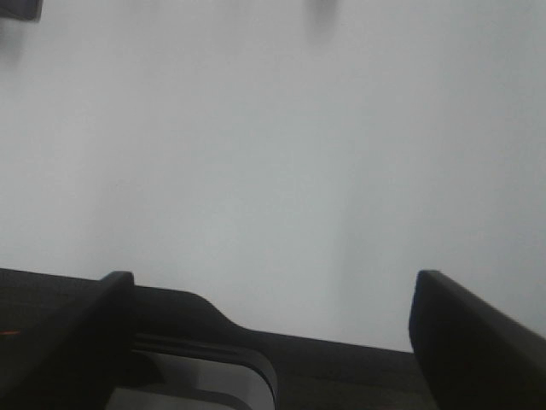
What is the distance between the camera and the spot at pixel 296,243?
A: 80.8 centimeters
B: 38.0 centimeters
B
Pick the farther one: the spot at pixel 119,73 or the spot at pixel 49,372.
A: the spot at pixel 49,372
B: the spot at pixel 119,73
B
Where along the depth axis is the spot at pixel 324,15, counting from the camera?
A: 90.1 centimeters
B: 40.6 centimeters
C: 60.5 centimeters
B
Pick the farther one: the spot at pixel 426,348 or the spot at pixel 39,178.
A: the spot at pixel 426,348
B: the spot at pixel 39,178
B
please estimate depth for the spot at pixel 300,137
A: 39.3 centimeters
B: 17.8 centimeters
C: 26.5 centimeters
A
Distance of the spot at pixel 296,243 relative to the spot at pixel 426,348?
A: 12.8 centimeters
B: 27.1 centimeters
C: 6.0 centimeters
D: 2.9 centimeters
B
